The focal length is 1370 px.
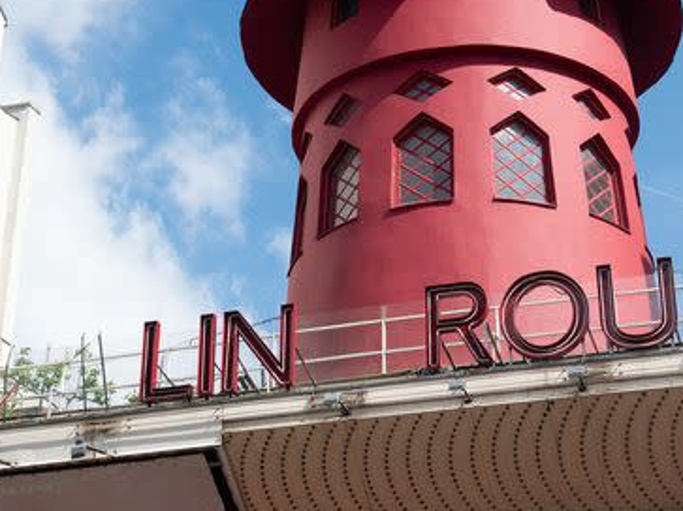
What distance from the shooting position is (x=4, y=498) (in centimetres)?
1202

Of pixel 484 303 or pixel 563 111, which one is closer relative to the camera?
pixel 484 303

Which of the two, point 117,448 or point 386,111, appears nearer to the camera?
point 117,448

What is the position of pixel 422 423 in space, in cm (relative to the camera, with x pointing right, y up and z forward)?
(63, -131, 1073)

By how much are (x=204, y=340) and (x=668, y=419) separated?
12.5ft

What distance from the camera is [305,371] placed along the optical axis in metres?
11.7

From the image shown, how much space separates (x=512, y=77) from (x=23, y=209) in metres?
11.0

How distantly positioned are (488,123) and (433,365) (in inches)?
143

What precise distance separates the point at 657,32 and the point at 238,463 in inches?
304

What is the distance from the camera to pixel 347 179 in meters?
14.3

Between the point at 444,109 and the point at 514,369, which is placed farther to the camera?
the point at 444,109

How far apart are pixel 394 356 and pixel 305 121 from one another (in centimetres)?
396

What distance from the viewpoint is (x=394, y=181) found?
44.6 ft

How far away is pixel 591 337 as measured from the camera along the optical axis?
11079 millimetres

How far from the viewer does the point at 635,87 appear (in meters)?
16.7

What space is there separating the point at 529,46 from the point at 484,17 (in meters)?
0.56

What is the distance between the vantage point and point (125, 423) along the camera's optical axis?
37.7 ft

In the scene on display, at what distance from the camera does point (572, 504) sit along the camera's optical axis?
35.9ft

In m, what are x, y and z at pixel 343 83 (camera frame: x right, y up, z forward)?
(0.02, 1.82, 14.52)

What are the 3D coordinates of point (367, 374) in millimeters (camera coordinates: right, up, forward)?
(228, -1022, 11822)

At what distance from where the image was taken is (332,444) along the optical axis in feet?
36.3
